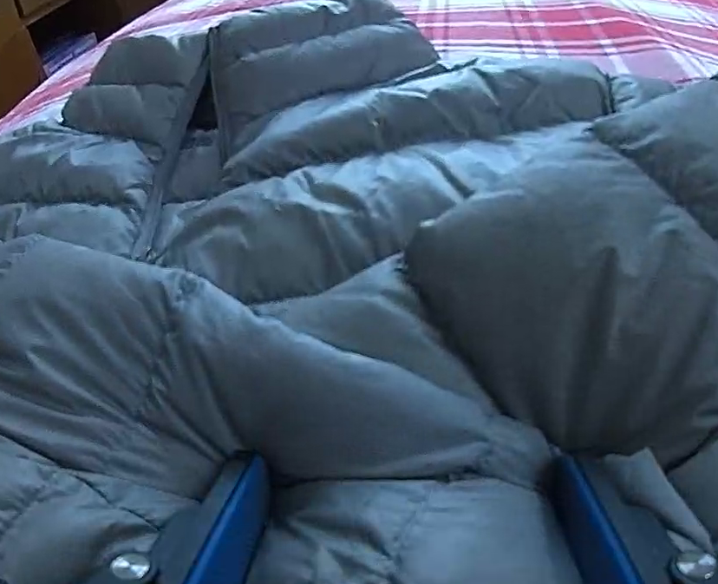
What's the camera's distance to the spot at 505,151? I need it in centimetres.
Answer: 16.2 centimetres
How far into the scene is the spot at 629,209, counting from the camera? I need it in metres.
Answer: 0.118 metres
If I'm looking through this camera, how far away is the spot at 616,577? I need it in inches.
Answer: 2.6 inches
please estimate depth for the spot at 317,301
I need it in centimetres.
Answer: 13.3 centimetres
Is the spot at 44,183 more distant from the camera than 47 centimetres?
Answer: no
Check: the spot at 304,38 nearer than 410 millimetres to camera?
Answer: yes
